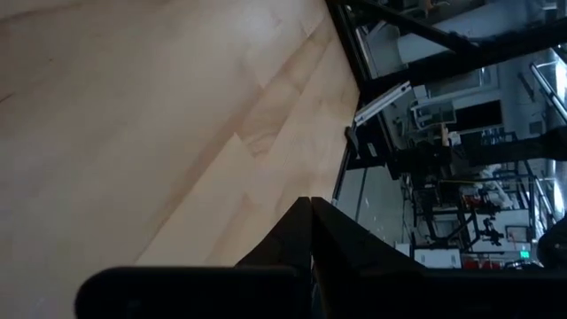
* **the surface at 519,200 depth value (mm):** 3546
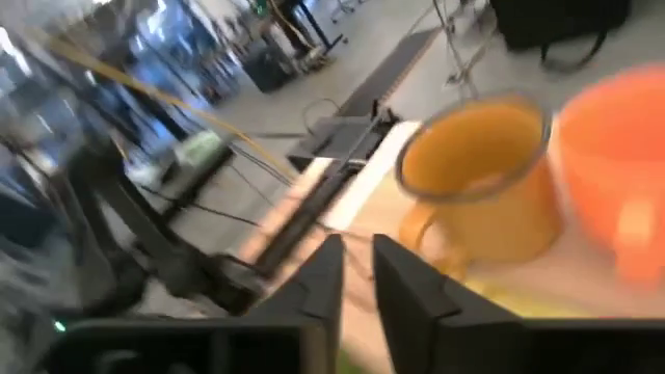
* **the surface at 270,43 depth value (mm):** 4746
